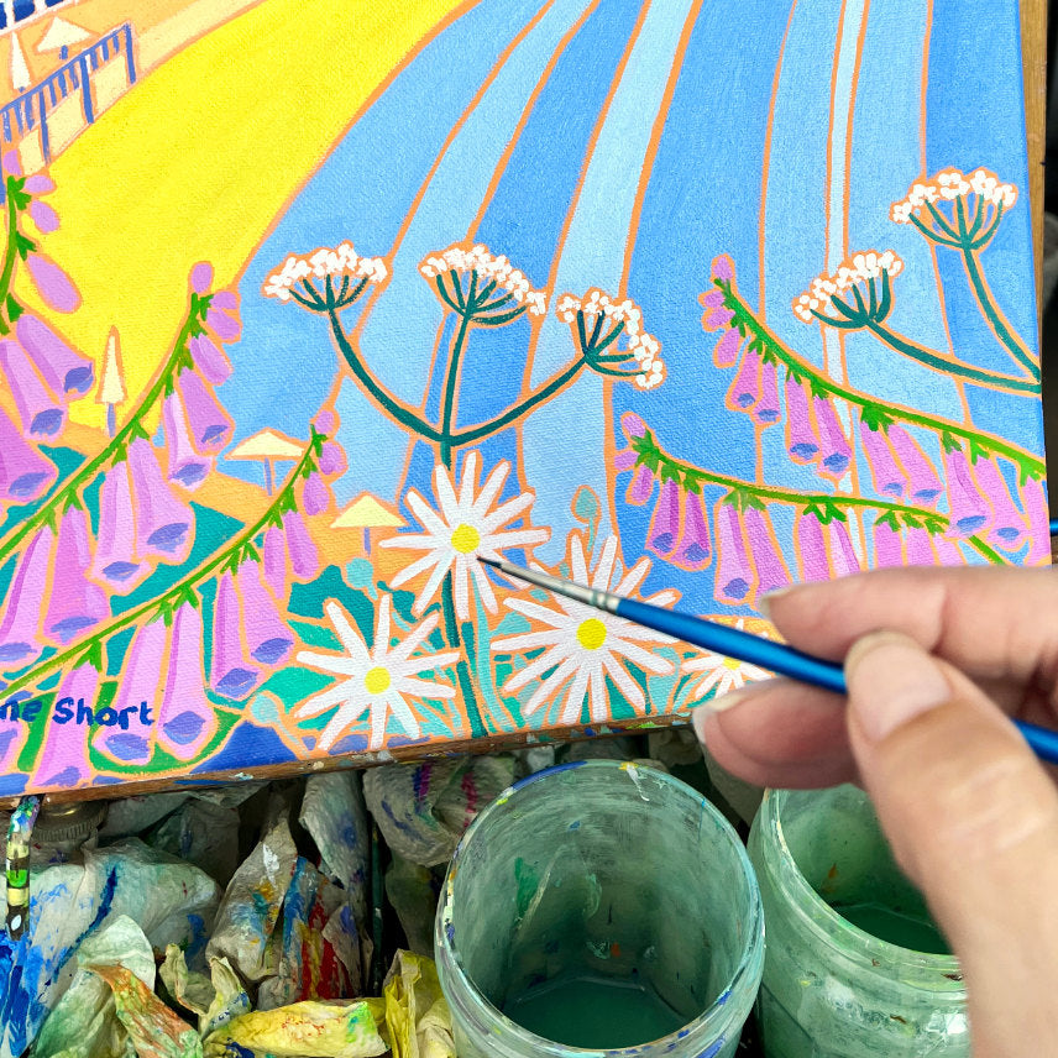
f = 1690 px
From the viewpoint of this photo, the paintbrush blue handle at pixel column 833, row 680 is 38.4 centimeters away.
The estimated distance from the spot at pixel column 455, row 465 to the green paint water at pixel column 593, row 1011 is 15.7 centimeters.
The green paint water at pixel column 593, row 1011 is at a depth of 46.9 centimeters.
The spot at pixel column 1007, row 407 appears at a camera distance of 48.5 centimeters.
The vector from the paintbrush blue handle at pixel column 833, row 680 to the spot at pixel column 234, row 228 has a length of 19.4 centimeters.
The distance of the spot at pixel column 1007, row 407 from the spot at pixel column 545, row 245 is about 14.1 centimeters.
Along the camera's viewing axis, the spot at pixel column 455, row 465 is 46.2 centimeters out.
